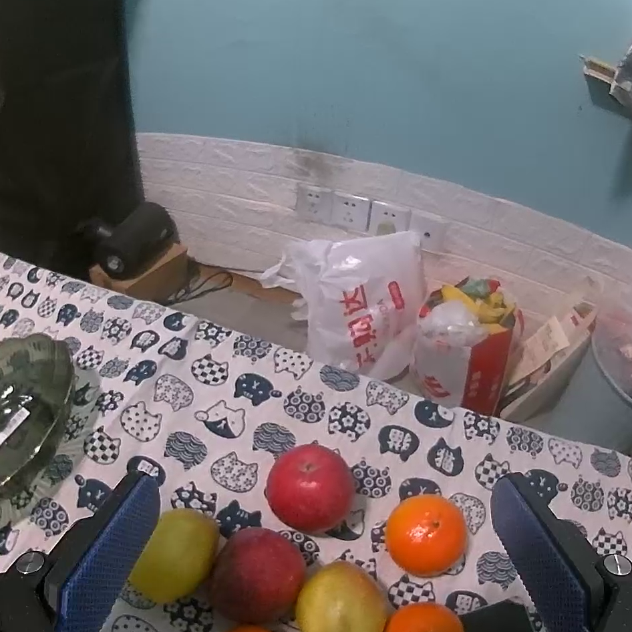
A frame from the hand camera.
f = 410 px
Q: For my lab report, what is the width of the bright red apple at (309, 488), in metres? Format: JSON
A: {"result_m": 0.070}
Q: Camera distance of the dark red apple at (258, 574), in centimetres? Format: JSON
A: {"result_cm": 24.6}
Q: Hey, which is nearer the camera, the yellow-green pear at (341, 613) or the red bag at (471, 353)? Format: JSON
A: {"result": "yellow-green pear"}
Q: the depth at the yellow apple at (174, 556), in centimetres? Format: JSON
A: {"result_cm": 24.9}
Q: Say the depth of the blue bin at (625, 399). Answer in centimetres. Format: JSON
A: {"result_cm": 56.1}
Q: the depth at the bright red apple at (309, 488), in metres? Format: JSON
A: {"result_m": 0.298}
